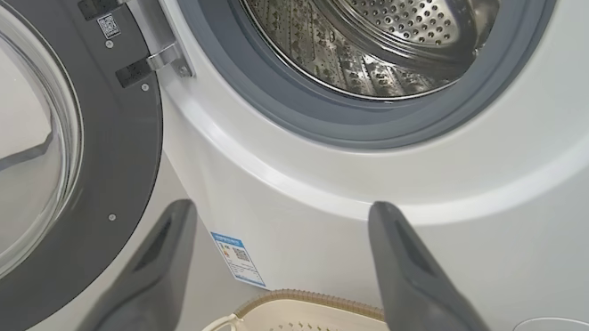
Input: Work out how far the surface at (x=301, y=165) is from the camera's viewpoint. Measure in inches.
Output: Around 18.0 inches.
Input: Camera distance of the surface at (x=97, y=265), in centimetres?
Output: It's about 45.5 centimetres away.
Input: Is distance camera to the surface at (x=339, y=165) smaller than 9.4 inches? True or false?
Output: false
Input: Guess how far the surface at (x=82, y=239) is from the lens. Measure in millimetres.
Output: It's roughly 435 millimetres from the lens.
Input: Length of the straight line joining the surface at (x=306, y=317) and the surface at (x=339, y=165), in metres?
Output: approx 0.182 metres
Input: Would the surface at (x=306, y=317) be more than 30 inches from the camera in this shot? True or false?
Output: false
